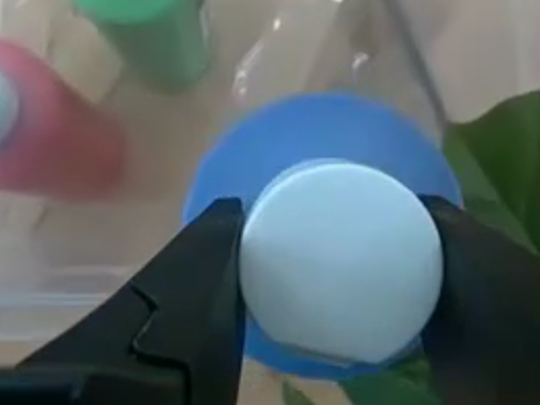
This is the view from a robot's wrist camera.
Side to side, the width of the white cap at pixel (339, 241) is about 0.027 meters.
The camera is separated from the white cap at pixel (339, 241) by 0.087 meters.
